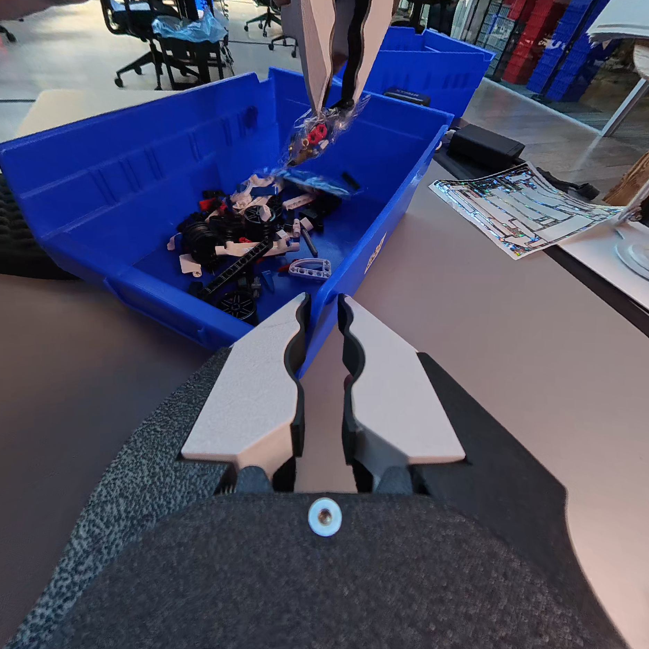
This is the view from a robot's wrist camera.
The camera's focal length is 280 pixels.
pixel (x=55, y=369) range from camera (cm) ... 19.0
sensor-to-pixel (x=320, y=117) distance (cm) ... 19.8
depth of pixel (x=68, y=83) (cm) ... 231.4
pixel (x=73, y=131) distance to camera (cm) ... 18.3
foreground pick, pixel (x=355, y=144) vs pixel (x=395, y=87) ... pixel (x=355, y=144)
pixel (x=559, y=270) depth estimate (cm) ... 30.3
